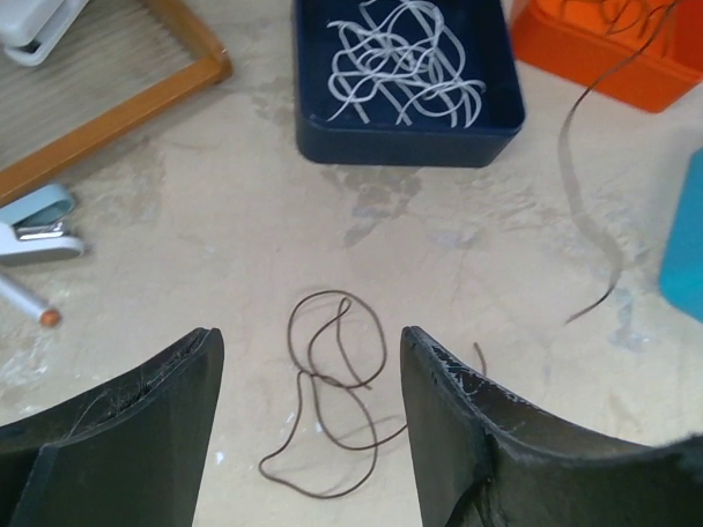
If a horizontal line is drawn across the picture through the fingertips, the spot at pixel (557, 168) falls above it.
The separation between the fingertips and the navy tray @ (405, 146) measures 28.5 cm.
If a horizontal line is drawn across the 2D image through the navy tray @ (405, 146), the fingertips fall below it.
